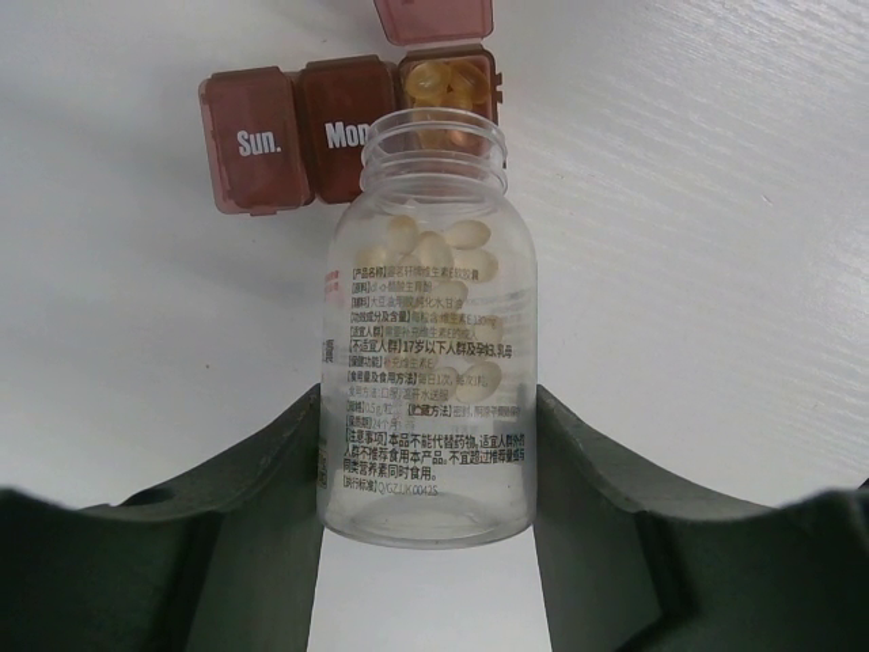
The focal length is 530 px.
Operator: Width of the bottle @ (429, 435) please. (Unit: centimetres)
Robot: 4.7 cm
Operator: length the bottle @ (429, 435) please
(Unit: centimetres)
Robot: 9.3 cm
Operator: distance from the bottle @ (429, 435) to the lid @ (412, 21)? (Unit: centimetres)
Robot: 10.0 cm
